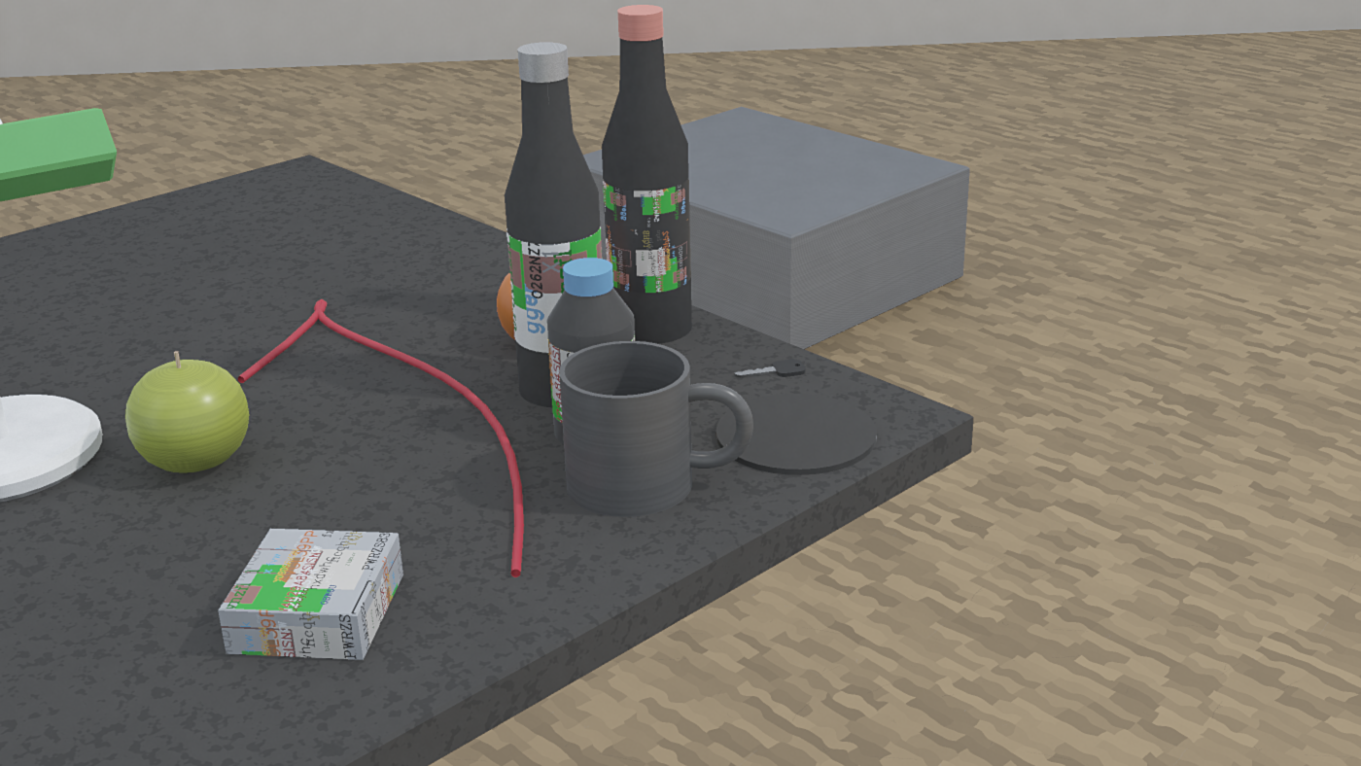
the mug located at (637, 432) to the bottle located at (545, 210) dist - 0.17 meters
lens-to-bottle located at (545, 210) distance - 0.96 meters
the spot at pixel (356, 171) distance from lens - 3.45 meters
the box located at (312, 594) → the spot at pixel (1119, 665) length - 1.24 meters
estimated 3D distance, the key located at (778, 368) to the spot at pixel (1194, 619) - 1.02 meters
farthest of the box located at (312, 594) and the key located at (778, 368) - the key
